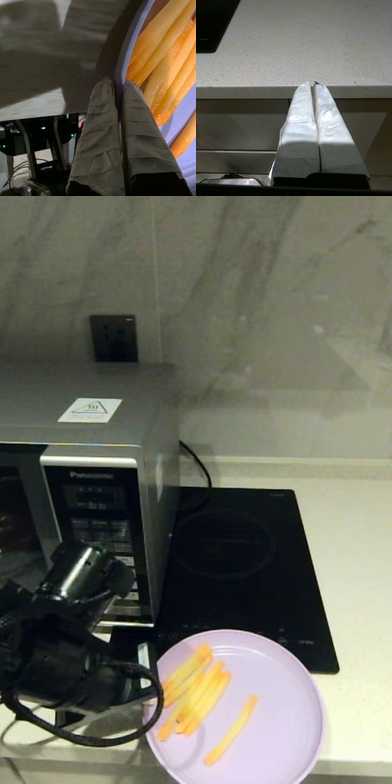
Prompt: Which of the two, pixel [190, 177] or pixel [194, 20], is further from the camera?
Response: The more distant is pixel [190, 177].

Prompt: Estimate the true distance between the fries near [176, 53] and pixel [144, 53].
Response: Close to 3.5 centimeters.

Prompt: Please determine whether the fries near [176, 53] is closer to the camera than pixel [182, 110]. Return a boolean.
Response: True

Prompt: Compute the norm of the vector from pixel [186, 87] to pixel [184, 66].
Response: I get 1.8 centimeters.

Prompt: I want to know how far pixel [193, 81] is from the camera.
Response: Roughly 18.3 centimeters.

